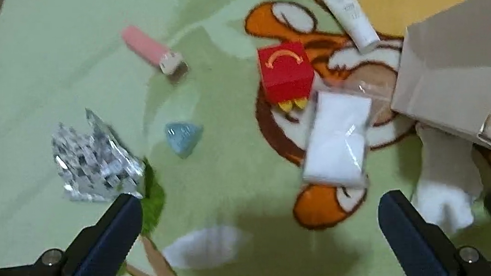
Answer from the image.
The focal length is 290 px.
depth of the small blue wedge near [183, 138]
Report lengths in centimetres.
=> 29.6 centimetres
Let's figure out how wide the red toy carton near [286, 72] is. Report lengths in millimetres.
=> 54 millimetres
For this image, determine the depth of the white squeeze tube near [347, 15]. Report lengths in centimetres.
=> 31.3 centimetres
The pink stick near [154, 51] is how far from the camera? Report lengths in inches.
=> 12.5 inches
